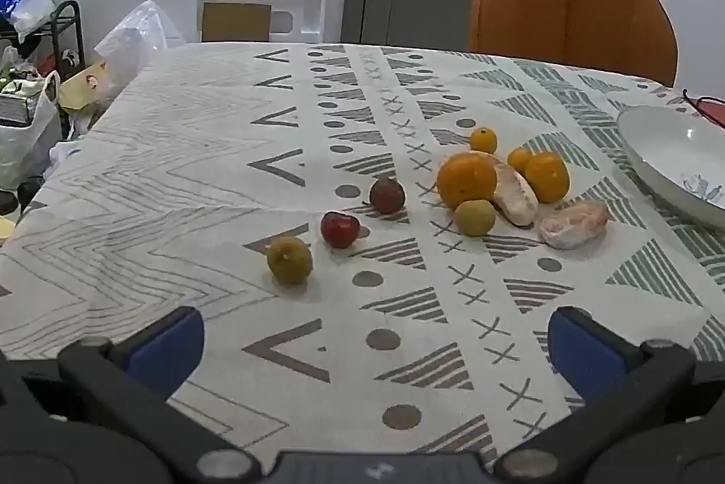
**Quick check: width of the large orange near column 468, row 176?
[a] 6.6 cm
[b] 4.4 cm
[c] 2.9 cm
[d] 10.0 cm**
[b] 4.4 cm

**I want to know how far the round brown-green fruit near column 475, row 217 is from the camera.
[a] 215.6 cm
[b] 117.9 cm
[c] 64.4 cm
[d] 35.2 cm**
[d] 35.2 cm

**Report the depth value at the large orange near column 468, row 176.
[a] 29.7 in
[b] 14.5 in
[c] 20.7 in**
[b] 14.5 in

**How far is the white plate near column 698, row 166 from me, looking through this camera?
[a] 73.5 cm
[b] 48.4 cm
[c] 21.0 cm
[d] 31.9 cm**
[b] 48.4 cm

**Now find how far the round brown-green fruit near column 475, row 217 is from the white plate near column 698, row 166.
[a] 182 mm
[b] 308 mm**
[b] 308 mm

